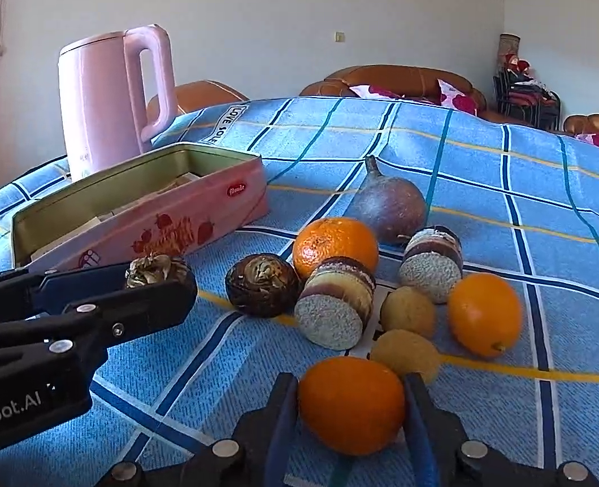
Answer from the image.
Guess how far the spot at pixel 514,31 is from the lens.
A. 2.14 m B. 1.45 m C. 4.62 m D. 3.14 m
D
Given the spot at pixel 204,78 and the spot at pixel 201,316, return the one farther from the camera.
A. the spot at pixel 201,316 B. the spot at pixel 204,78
B
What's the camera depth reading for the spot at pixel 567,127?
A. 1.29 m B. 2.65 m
B
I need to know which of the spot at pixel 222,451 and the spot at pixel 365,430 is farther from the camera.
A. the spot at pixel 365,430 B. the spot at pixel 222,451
A
